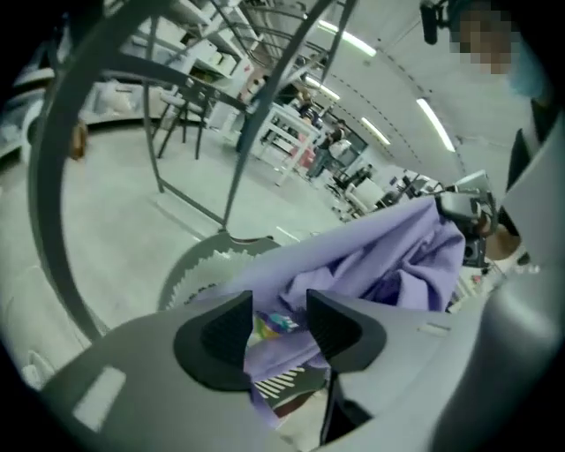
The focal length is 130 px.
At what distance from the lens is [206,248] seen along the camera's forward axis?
25.6cm

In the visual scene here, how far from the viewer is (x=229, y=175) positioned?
1130 mm

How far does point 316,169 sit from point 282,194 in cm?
183.0

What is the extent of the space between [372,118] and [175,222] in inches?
216.88

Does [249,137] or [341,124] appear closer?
[249,137]

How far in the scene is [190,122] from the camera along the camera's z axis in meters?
1.753

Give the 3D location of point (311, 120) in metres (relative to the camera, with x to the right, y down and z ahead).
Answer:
(0.352, -1.251, 1.322)

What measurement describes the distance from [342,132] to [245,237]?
288.4 centimetres

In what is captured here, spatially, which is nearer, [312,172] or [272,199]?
[272,199]

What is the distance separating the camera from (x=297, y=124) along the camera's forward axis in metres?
1.187

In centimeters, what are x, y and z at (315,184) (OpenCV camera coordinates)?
(84.9, -101.4, 318.5)

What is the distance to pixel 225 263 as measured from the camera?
335mm

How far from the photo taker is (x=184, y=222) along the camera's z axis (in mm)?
567

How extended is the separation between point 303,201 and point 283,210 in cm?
57.6

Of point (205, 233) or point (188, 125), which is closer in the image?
point (205, 233)

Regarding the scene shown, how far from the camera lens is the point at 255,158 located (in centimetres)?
198.2

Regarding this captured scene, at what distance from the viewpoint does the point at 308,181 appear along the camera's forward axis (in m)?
3.009
